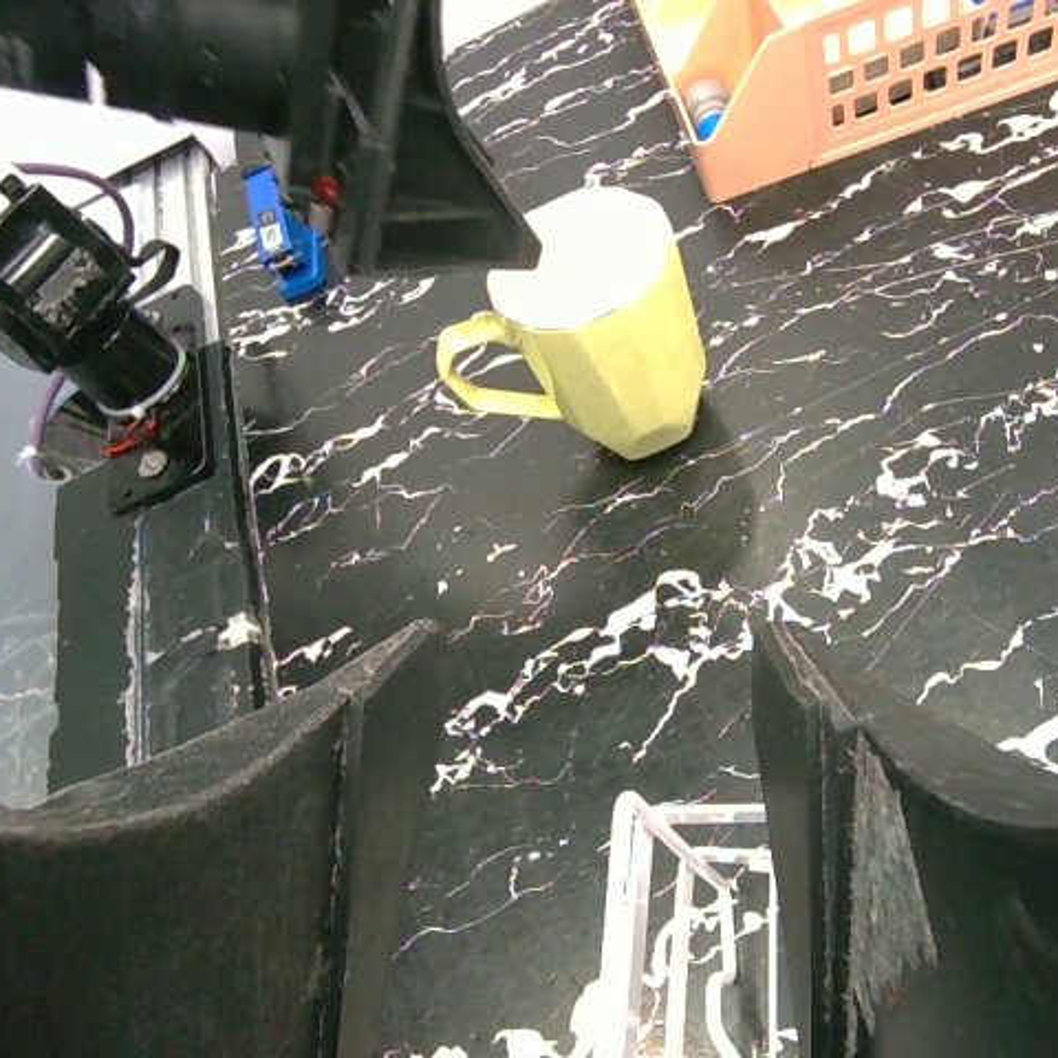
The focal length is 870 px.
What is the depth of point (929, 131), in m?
0.516
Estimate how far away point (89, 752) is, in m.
0.446
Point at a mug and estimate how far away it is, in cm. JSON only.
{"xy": [605, 329], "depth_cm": 35.1}
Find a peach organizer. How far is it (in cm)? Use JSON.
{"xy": [829, 78], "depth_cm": 48.3}
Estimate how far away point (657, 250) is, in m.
0.350
